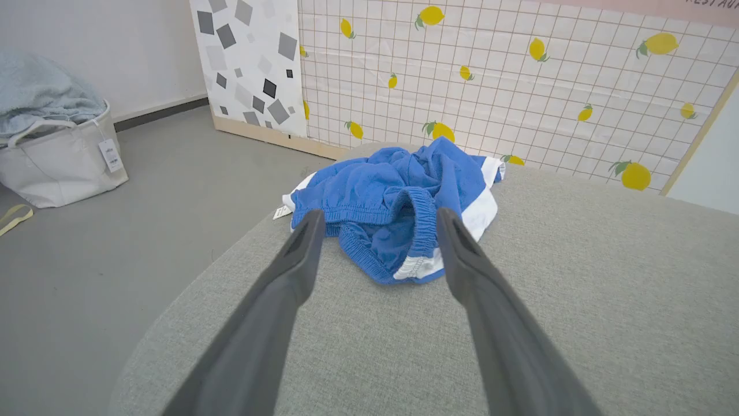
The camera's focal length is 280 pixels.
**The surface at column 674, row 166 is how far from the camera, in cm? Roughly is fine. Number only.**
77

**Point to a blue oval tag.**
Blue oval tag not visible

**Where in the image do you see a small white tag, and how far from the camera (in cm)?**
column 281, row 212, 35 cm

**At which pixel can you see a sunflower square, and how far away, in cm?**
No sunflower square in this image

